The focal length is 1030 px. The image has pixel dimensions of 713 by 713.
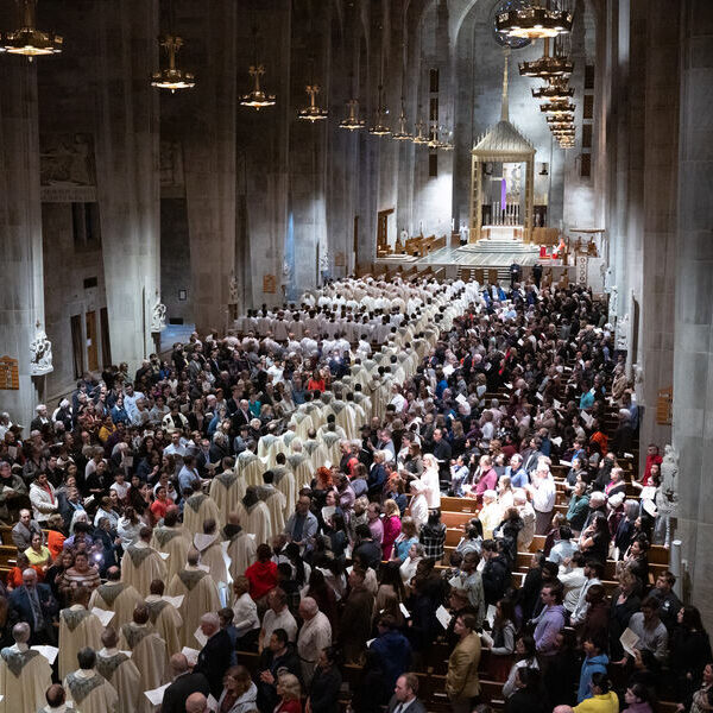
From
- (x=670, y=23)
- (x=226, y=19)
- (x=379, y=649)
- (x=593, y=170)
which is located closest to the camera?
(x=379, y=649)

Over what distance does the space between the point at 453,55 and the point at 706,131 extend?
47658 millimetres

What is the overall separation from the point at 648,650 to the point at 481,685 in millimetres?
1694

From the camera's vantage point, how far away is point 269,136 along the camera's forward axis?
34.5 m

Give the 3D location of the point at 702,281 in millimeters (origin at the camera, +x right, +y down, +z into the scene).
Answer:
(4236, -923, 12539)

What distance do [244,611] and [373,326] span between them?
17869 millimetres

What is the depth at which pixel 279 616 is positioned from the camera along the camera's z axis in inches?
387

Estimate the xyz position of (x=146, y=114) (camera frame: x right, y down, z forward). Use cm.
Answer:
(-499, -576, 2441)

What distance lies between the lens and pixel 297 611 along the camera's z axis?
1044 cm

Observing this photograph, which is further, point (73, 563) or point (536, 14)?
point (536, 14)

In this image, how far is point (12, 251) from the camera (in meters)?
19.4

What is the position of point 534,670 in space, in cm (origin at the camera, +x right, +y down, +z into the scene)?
(146, 258, 843)

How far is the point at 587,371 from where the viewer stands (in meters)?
22.0

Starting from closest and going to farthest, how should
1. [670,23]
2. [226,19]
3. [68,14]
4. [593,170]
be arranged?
[670,23]
[68,14]
[226,19]
[593,170]

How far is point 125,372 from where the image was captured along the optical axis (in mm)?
21406

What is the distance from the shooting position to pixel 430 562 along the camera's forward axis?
34.6 ft

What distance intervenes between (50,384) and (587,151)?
3914 centimetres

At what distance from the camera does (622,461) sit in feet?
55.8

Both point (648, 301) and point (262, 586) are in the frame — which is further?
point (648, 301)

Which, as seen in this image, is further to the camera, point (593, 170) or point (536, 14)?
point (593, 170)

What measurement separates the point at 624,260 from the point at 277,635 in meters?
22.0

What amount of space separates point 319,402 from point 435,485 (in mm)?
4412

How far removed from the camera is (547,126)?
58.2 meters
